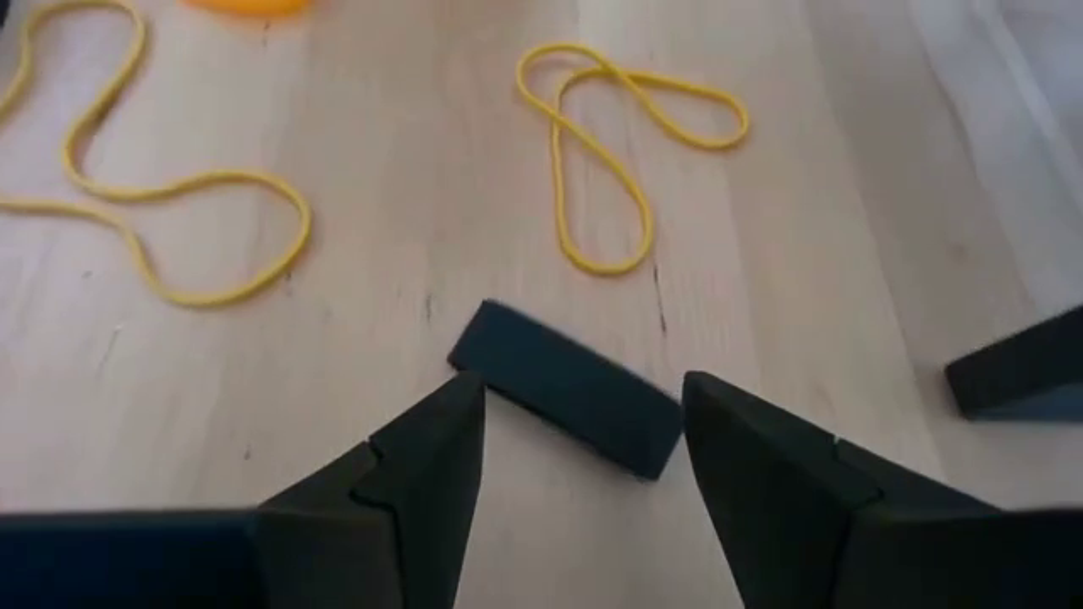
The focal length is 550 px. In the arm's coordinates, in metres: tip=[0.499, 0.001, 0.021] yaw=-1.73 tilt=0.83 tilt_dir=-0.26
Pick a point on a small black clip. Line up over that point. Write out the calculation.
Small black clip: at (567, 393)
Going straight down, the gripper lands at: (572, 426)
Offset right in the image ~ -0.001 m
Offset up in the image ~ 0.008 m
Image right, in the arm's axes = (cos(yaw), sin(yaw)) = (cos(-1.73), sin(-1.73)) = (-0.159, -0.987)
Image up, in the arm's axes = (-sin(yaw), cos(yaw)) = (0.987, -0.159)
Move = offset right * image right + offset up * image up = -0.001 * (-0.159, -0.987) + 0.008 * (0.987, -0.159) = (0.008, 0.000) m
Target = tip + move = (0.499, 0.001) + (0.008, 0.000) = (0.507, 0.001) m
Distance to move = sqrt(0.008**2 + 0.000**2) = 0.008 m
Lined up to begin with (within 0.02 m)? 0.008 < 0.02, so yes
